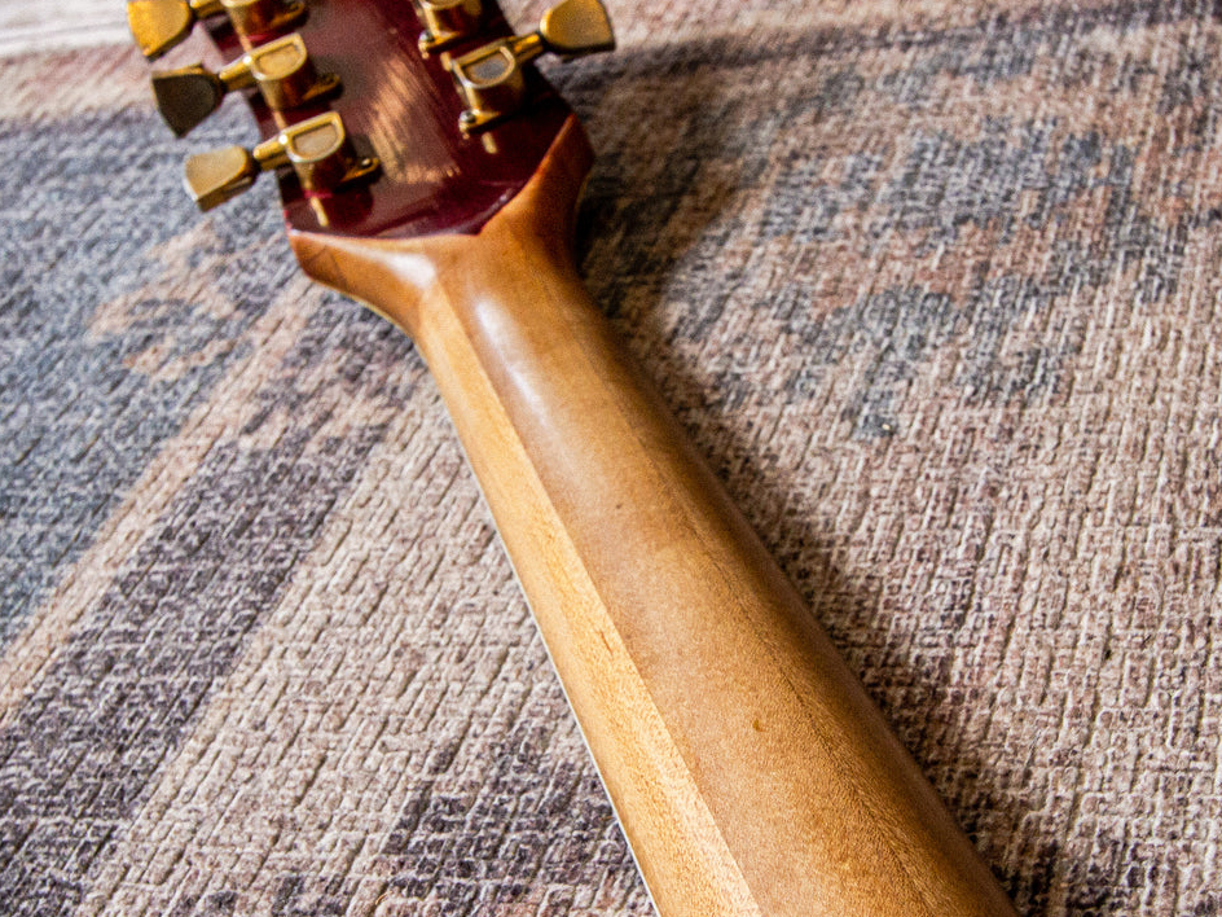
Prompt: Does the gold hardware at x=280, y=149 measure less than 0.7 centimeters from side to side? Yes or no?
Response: no

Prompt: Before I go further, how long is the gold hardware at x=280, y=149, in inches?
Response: 1.9 inches

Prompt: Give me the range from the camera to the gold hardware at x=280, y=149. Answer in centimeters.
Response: 52.1 centimeters

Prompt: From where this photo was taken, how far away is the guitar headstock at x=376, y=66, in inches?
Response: 21.3 inches

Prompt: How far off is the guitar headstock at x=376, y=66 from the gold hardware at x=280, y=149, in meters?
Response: 0.039 meters

